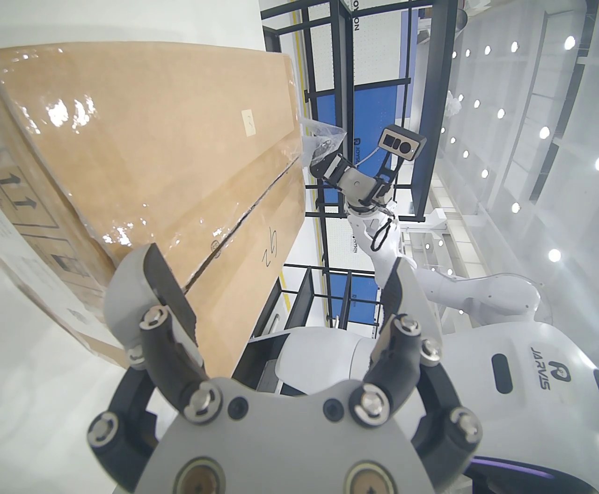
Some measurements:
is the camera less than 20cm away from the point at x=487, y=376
No.
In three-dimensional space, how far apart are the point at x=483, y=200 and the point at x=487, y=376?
543.2cm.
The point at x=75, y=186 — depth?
7.9cm.
